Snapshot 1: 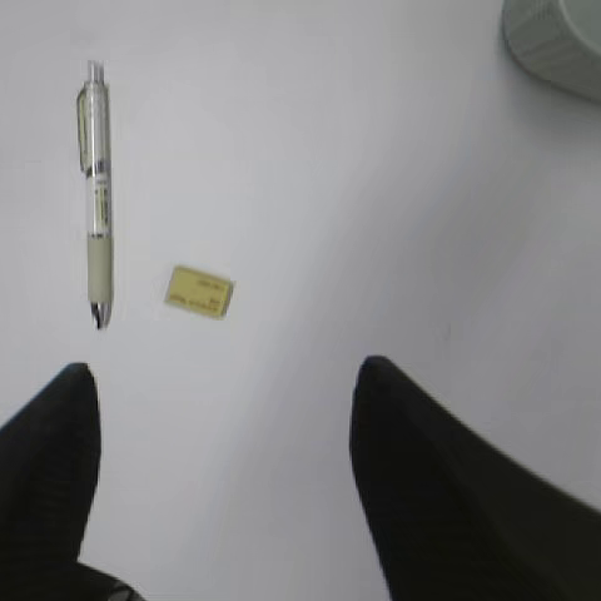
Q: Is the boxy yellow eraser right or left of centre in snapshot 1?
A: left
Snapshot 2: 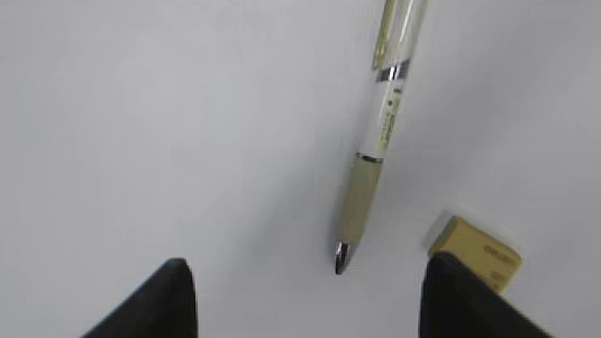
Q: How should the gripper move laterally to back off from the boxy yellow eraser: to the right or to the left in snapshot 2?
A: left
